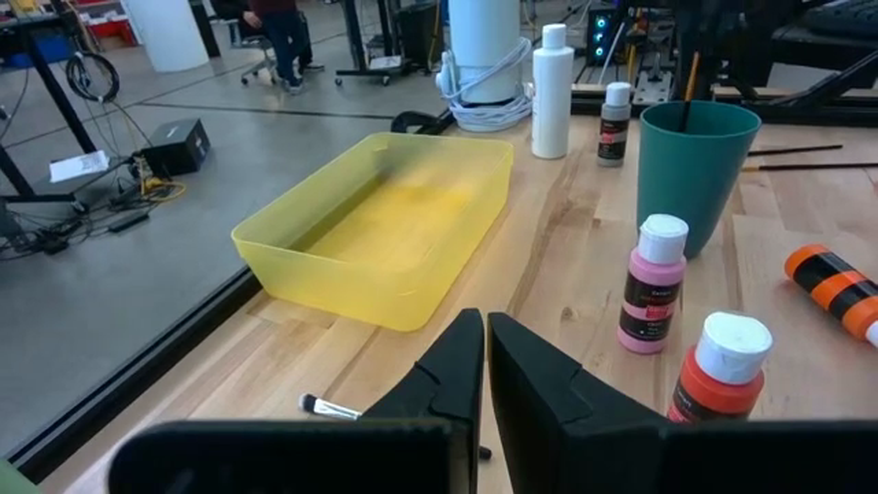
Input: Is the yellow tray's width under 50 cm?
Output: yes
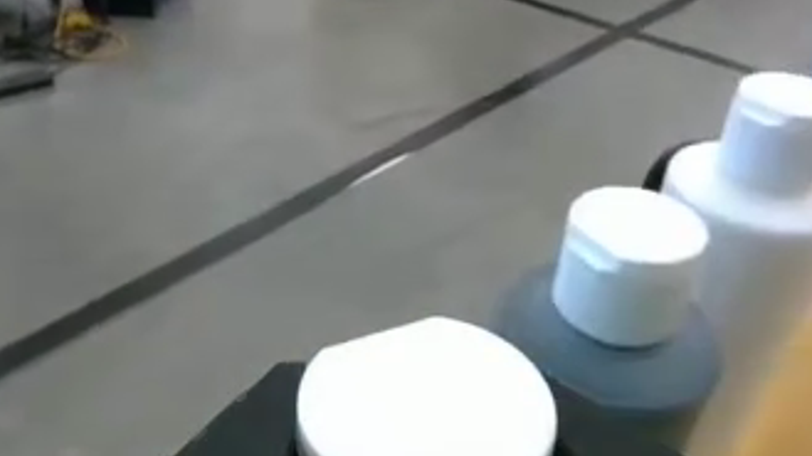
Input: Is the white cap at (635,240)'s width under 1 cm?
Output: no
